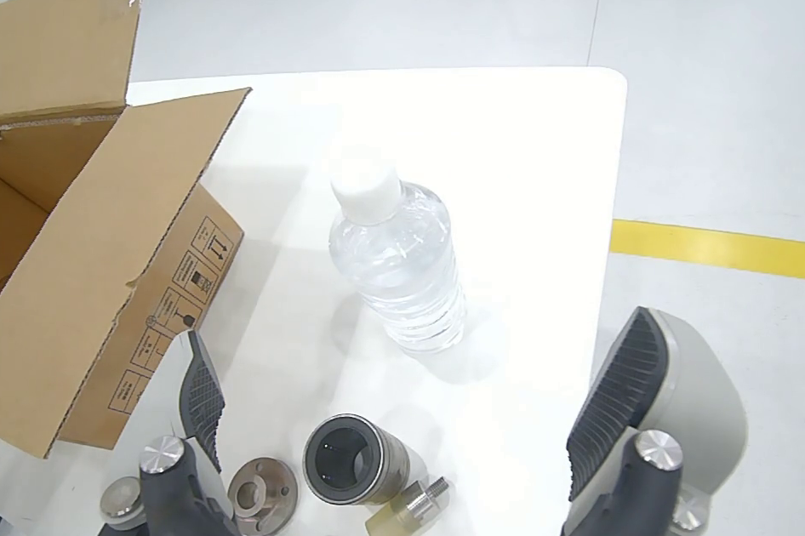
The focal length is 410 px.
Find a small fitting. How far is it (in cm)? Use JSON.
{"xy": [412, 509], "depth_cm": 25.7}
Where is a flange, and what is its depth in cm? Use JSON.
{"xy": [261, 491], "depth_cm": 28.7}
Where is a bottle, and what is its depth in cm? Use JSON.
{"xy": [397, 267], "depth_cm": 20.8}
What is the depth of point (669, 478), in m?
0.07
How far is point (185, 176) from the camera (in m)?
0.22
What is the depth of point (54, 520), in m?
0.34
